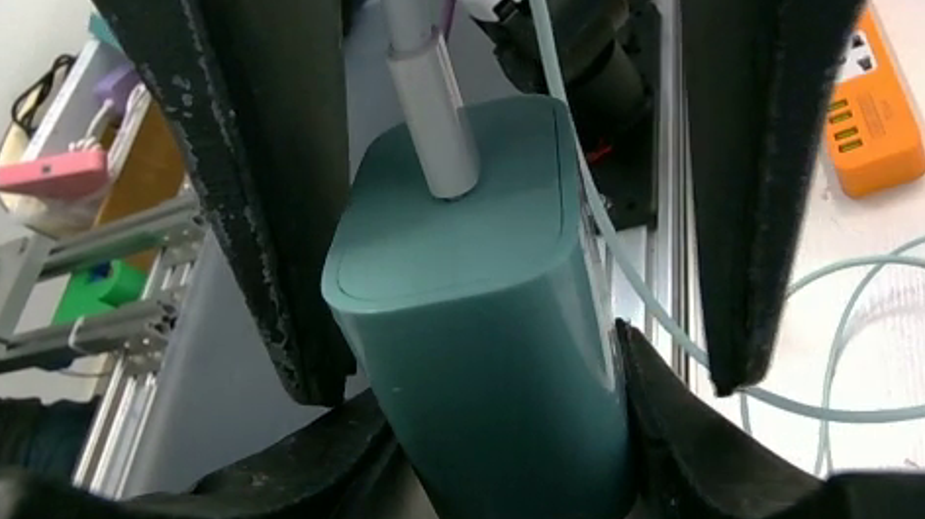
Operator: Camera-to-teal charger range?
Robot: Approximately 78 millimetres
Operator: The gripper needs to line up with the teal charger; what side-to-side move does that take?
Robot: 5 millimetres left
